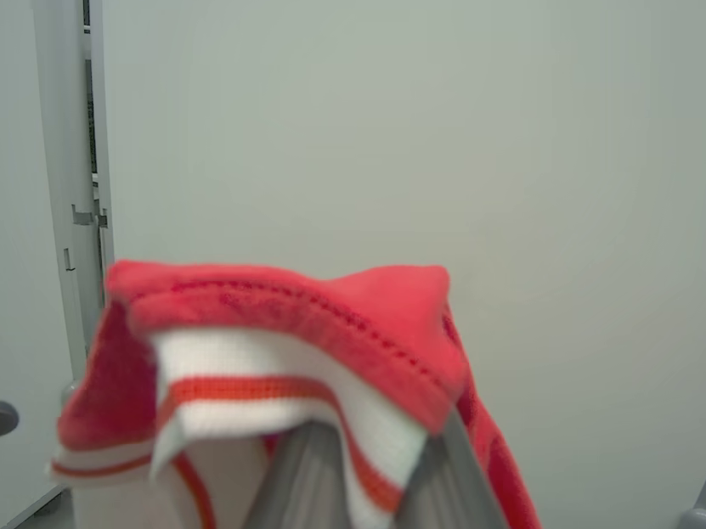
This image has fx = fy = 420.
Q: Estimate depth: the spot at pixel (318, 261).
A: Along the camera's viewing axis, the spot at pixel (318, 261) is 61.8 cm out.
Q: Any idea how far the spot at pixel (577, 222) is from the spot at pixel (47, 407)?
A: Going straight from the spot at pixel (577, 222) to the spot at pixel (47, 407) covers 79.3 cm.
Q: how much further back is the spot at pixel (121, 53) compared to the spot at pixel (524, 117)
A: The difference in camera distance, the spot at pixel (121, 53) minus the spot at pixel (524, 117), is 13.2 cm.
Q: Distance of the spot at pixel (472, 296) from the lens?
A: From the lens, the spot at pixel (472, 296) is about 56.3 cm away.
Q: How far is the spot at pixel (577, 222) from me, looking through this camera?
A: From the lens, the spot at pixel (577, 222) is about 50.1 cm away.
Q: How far back from the lens is the spot at pixel (47, 407)?
A: The distance between the lens and the spot at pixel (47, 407) is 62.7 cm.
Q: Estimate how far the spot at pixel (524, 117) lies from the spot at pixel (121, 53) in the physical scene.
A: A string stretched from the spot at pixel (121, 53) to the spot at pixel (524, 117) would measure 58.4 cm.
